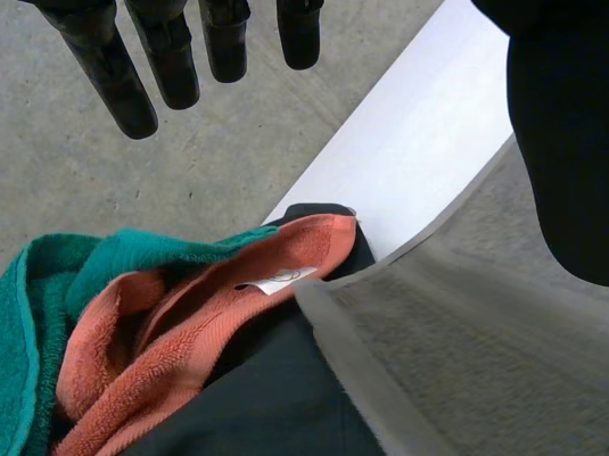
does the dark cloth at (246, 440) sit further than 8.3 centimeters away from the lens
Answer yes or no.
Yes.
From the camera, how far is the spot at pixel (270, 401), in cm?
19.4 centimeters.
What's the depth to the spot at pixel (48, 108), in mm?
525 millimeters.
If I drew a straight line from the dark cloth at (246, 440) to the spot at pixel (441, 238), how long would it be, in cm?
17.6 centimeters.
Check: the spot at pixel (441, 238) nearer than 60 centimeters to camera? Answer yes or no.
Yes.
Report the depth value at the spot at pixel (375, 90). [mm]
630 millimeters.
